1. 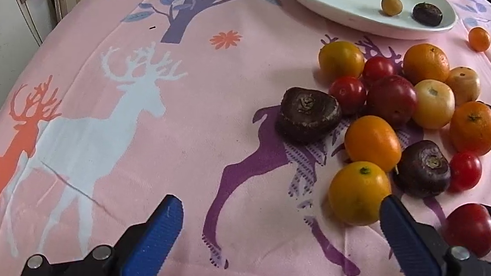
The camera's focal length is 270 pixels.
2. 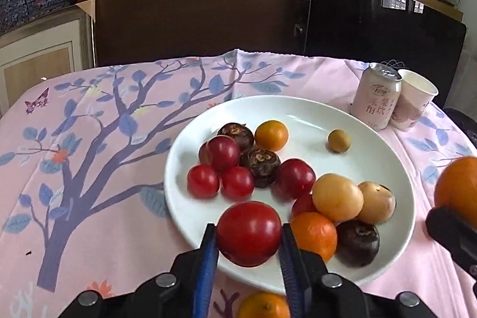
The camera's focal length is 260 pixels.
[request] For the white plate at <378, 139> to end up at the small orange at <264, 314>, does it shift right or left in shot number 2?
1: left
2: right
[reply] 1
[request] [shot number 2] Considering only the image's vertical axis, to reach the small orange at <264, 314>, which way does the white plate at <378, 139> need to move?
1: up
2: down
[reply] 2
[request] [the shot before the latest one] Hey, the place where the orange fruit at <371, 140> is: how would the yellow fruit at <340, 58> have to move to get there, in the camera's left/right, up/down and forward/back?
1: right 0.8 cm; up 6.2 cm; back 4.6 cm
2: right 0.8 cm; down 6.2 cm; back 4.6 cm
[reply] 2
